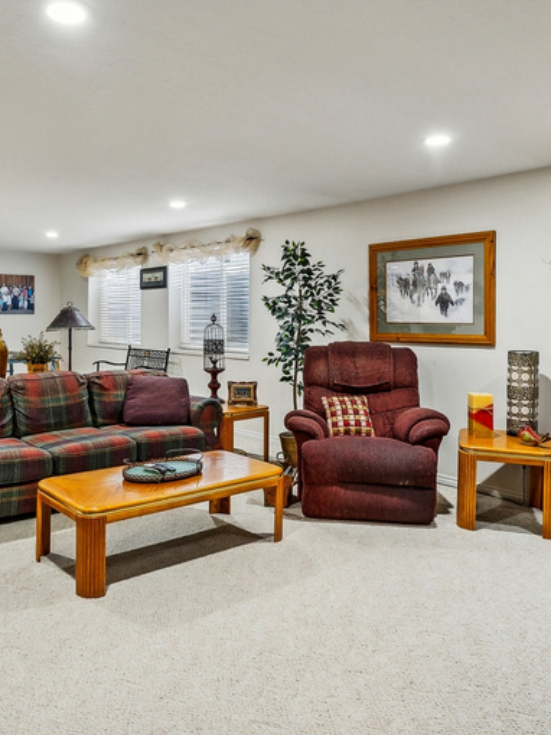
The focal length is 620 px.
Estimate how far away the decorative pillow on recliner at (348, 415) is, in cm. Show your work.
Edge pixels: (326, 417), (370, 417)
True size ≈ 30.5 cm
Size in the image = 370 - 326 = 44 px
Depth = focal length · true size / size in the image = 620 · 30.5 / 44 = 429.8 cm
